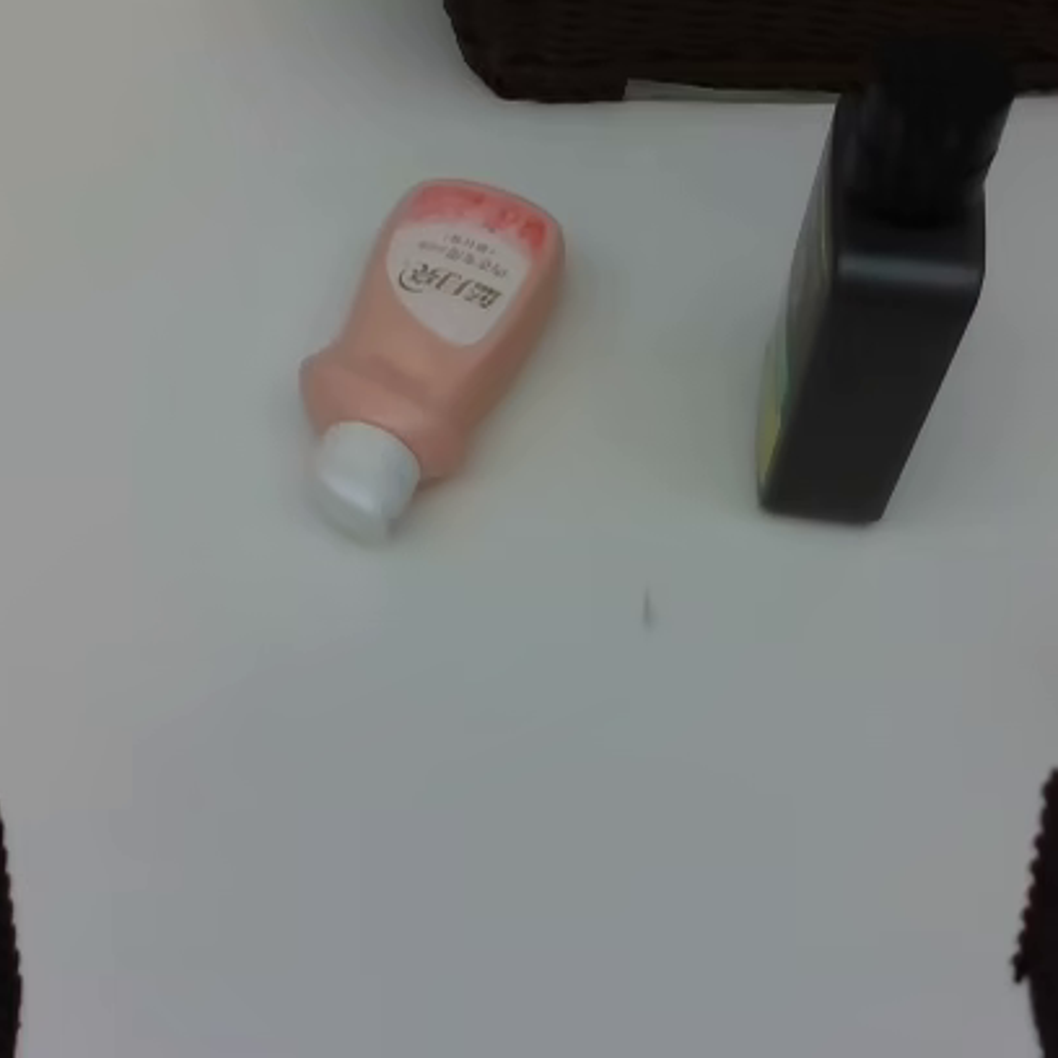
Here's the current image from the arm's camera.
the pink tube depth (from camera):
42.7 cm
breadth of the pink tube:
4.8 cm
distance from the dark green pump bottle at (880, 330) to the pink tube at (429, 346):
12.5 cm
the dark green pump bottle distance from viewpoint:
35.8 cm
